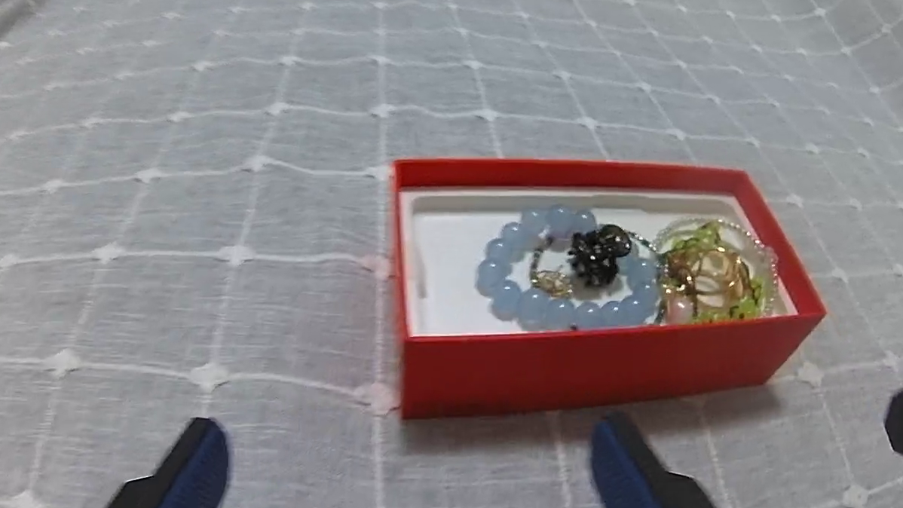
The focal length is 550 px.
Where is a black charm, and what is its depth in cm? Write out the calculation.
Position in the image: (595, 252)
Edge pixels: (594, 230), (609, 284)
Apparent size = sqrt((609 - 594)^2 + (284 - 230)^2) = 56 px
Real size: about 2.3 cm
Distance from the camera = focal length * real size / apparent size = 550 * 2.3 / 56 = 22.6 cm
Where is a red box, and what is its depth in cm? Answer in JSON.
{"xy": [573, 368], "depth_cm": 19.4}
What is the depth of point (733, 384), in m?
0.221
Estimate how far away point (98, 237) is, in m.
0.272
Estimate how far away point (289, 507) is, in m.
0.184
